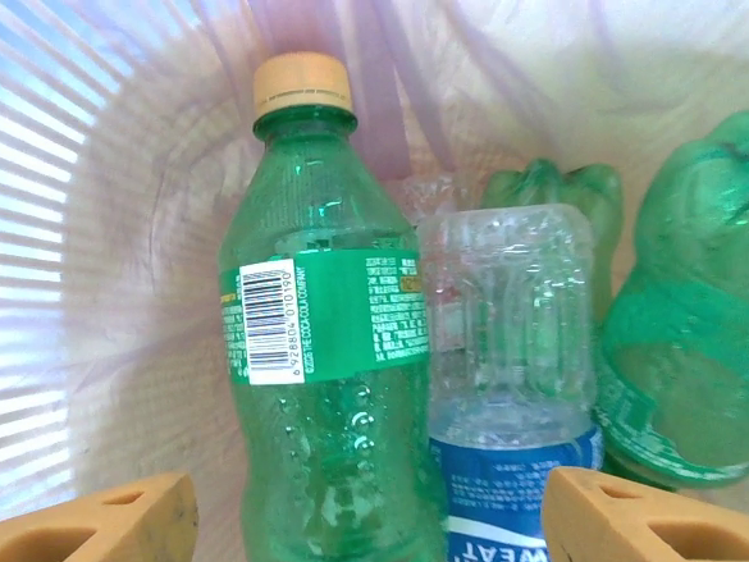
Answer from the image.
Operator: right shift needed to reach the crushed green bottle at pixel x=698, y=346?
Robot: Yes
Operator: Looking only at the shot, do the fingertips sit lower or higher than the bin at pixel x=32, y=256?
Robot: Lower
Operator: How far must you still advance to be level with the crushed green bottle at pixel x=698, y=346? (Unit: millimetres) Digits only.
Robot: 54
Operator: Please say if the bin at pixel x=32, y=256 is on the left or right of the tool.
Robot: left
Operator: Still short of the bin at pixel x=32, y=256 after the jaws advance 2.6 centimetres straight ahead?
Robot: Yes
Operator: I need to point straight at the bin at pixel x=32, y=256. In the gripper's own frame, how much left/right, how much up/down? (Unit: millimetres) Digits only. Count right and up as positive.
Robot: -88, 28
